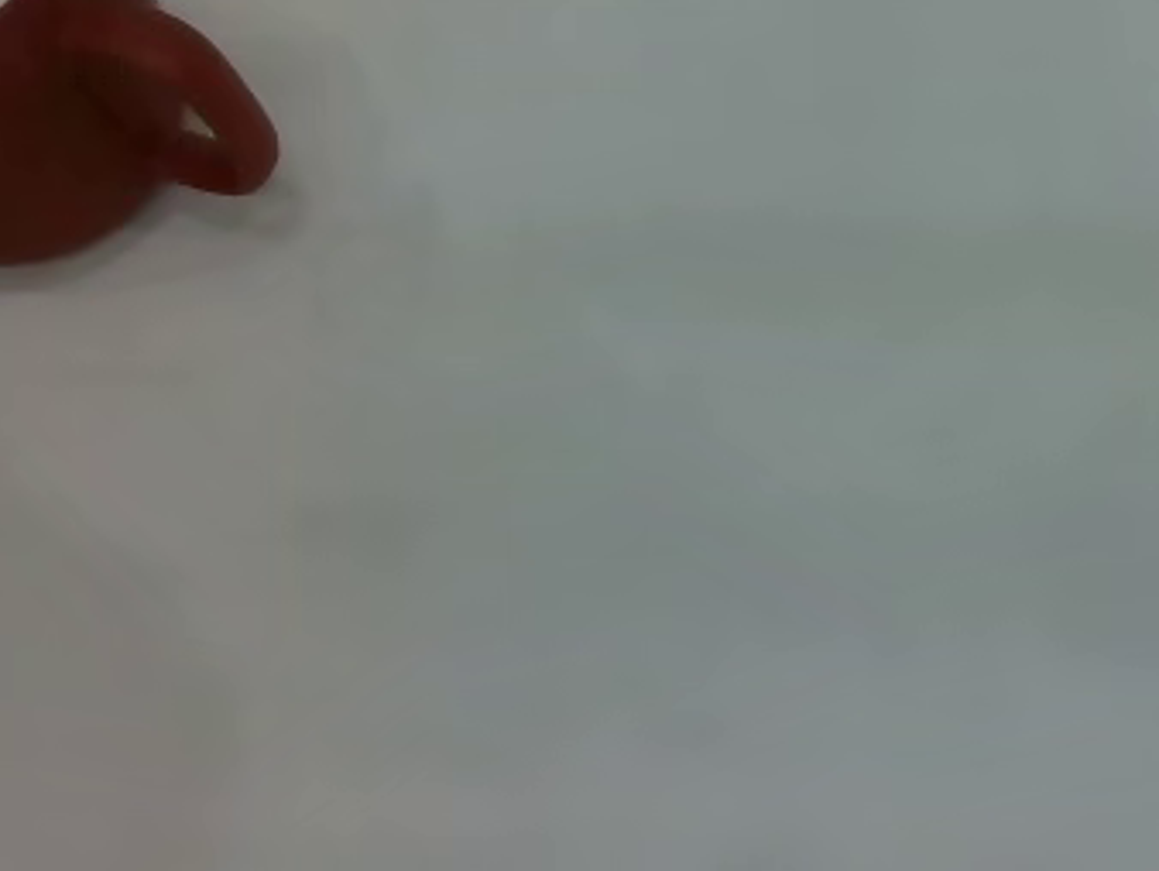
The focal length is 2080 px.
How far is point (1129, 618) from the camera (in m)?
0.52
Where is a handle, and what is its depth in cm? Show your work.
Location: (224, 162)
Endpoints: (111, 10), (253, 191)
Size in pixels = sqrt((253 - 111)^2 + (191 - 10)^2) = 230 px
Real size: about 6.1 cm
Depth = focal length * real size / size in pixels = 2080 * 6.1 / 230 = 55.2 cm
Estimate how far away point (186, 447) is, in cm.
53.8
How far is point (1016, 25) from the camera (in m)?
0.60
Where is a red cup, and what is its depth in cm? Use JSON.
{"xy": [5, 138], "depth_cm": 52.4}
